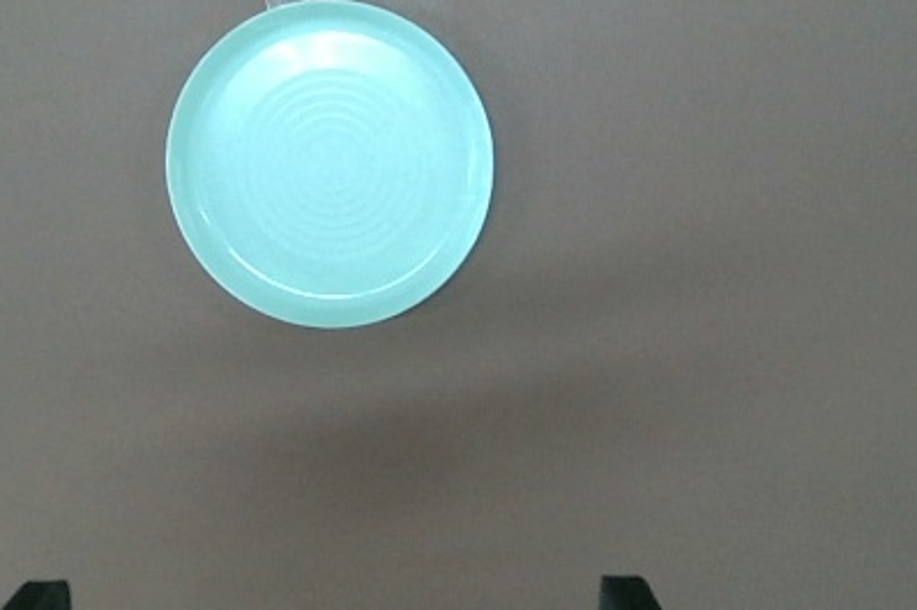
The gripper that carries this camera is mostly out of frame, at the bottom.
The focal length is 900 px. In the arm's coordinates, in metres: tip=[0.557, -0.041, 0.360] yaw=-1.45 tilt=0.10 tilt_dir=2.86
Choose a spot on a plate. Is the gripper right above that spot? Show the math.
Plate: at (330, 136)
Spot straight below the gripper: (399, 255)
Offset right in the picture ≈ -0.038 m
Offset up in the picture ≈ 0.069 m
Picture right, in the arm's axes = (cos(yaw), sin(yaw)) = (cos(-1.45), sin(-1.45)) = (0.121, -0.993)
Picture up, in the arm's axes = (-sin(yaw), cos(yaw)) = (0.993, 0.121)
Move = offset right × picture right + offset up × picture up = -0.038 × (0.121, -0.993) + 0.069 × (0.993, 0.121) = (0.064, 0.046) m
New position = tip + move = (0.557, -0.041) + (0.064, 0.046) = (0.621, 0.005) m
Length of the move = √(0.064² + 0.046²) = 0.079 m
Lined up (within 0.02 m)? 0.079 ≥ 0.02, so no
